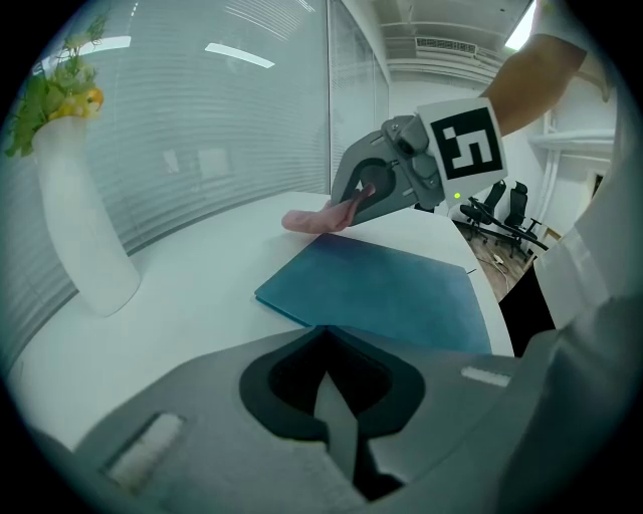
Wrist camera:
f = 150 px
**Question:** Which of pixel [432, 283] and pixel [238, 231] is at the greater distance from the camera?
**Answer:** For pixel [432, 283] versus pixel [238, 231], the deeper object is pixel [238, 231].

**Question:** How far away from the viewer does pixel [243, 305] sit?
**Answer:** In camera coordinates, pixel [243, 305] has a depth of 13.9 cm.

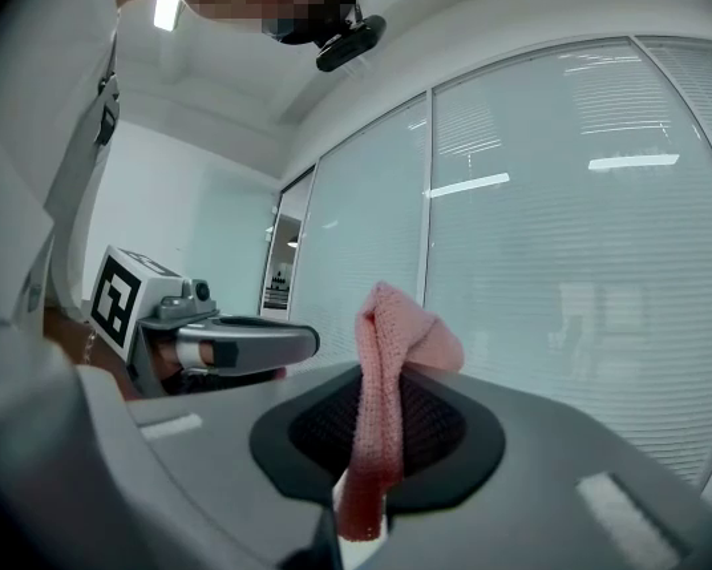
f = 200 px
**Question:** Which of pixel [395, 257] and pixel [262, 162] is at the greater distance from the camera?
**Answer:** For pixel [395, 257] versus pixel [262, 162], the deeper object is pixel [262, 162].

**Question:** How far away from the viewer does pixel [377, 436] sit?
**Answer:** In camera coordinates, pixel [377, 436] has a depth of 8.1 cm.

